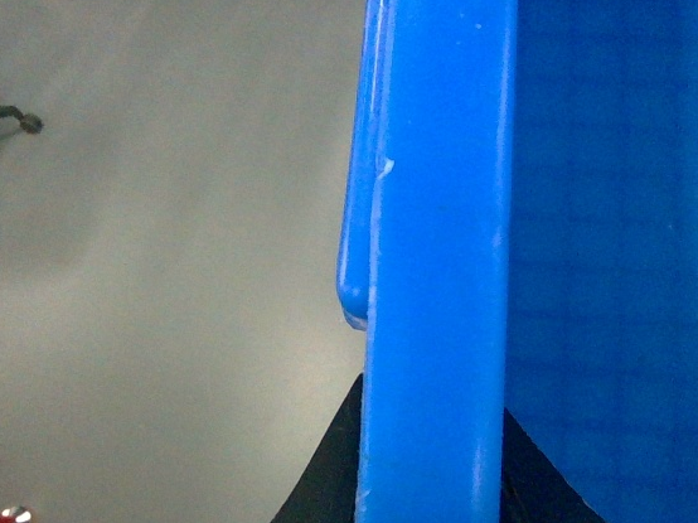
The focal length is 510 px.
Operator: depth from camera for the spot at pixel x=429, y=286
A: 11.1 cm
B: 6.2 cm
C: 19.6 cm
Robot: B: 6.2 cm
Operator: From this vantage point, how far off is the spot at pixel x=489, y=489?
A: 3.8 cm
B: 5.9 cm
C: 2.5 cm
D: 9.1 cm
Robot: B: 5.9 cm
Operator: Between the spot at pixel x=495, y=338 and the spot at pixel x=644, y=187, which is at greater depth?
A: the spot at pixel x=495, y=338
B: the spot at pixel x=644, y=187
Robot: B: the spot at pixel x=644, y=187
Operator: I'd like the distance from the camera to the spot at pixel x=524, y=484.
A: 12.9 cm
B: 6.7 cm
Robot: B: 6.7 cm
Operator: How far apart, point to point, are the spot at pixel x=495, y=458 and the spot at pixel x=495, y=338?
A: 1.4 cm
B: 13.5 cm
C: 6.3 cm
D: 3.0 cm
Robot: A: 1.4 cm
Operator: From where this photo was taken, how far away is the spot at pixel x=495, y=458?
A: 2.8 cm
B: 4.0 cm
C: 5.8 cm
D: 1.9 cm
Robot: C: 5.8 cm
